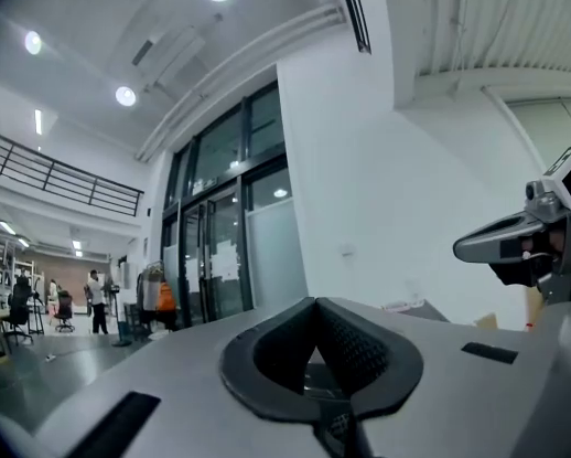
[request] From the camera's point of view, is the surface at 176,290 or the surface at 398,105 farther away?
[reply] the surface at 176,290
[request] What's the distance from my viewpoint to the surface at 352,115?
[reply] 4.5 ft
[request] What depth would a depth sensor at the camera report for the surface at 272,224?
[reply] 6.6 ft
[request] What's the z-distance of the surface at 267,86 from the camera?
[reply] 8.8 ft
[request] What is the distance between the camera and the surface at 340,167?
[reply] 4.4 ft
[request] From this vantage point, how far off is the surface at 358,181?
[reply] 4.1 ft
